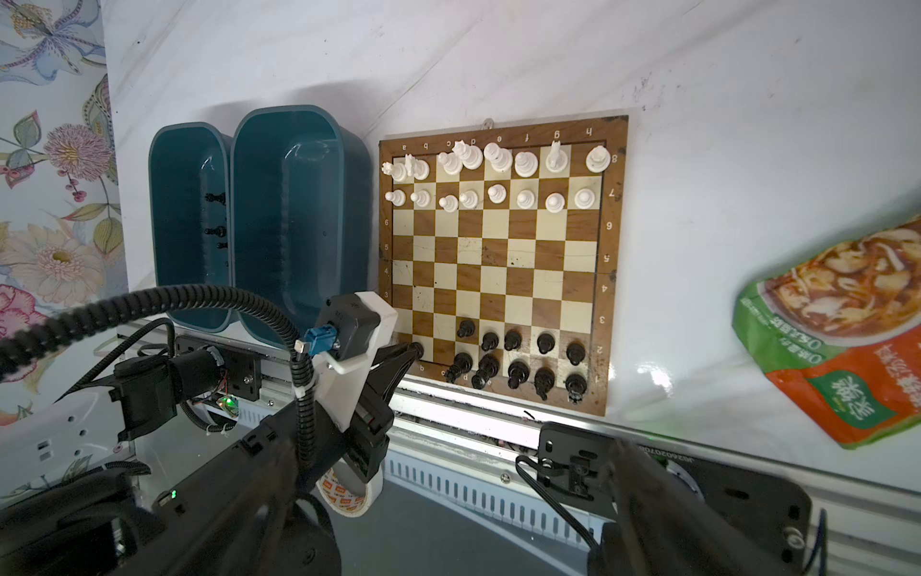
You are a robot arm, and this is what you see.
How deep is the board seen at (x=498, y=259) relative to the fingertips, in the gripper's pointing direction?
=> 21.9 cm
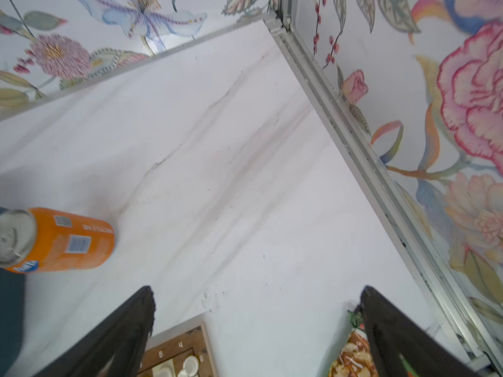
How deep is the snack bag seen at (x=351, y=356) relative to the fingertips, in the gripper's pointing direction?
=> 6.7 cm
